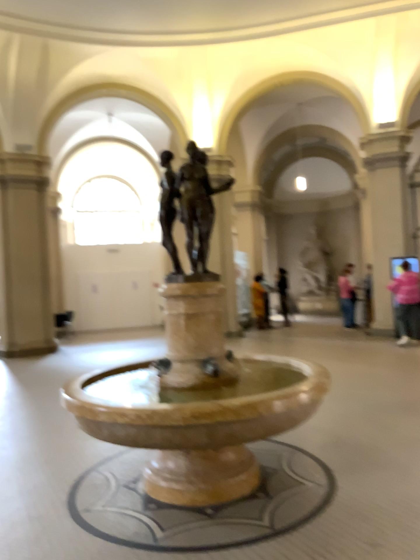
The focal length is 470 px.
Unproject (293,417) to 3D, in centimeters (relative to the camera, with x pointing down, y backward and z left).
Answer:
(84, -284, -49)

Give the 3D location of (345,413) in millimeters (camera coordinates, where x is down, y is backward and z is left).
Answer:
(1385, -4852, -1382)

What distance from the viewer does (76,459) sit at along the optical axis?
13.5ft

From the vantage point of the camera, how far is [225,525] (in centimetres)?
289

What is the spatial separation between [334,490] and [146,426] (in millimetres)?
1463

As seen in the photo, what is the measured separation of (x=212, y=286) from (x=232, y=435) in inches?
44.0

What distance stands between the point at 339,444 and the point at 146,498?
69.5 inches

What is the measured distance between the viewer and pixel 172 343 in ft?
11.4

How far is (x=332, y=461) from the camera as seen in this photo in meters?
3.75

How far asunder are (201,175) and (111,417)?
180cm

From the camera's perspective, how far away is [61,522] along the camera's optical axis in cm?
304

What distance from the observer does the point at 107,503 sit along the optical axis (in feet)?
10.7

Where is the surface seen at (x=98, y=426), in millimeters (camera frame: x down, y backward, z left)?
(910, -2906, 691)

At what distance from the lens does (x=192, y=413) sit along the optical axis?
2.67 m

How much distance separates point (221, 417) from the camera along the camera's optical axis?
8.82 feet

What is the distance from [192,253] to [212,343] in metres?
0.69

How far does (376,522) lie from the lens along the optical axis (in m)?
2.82
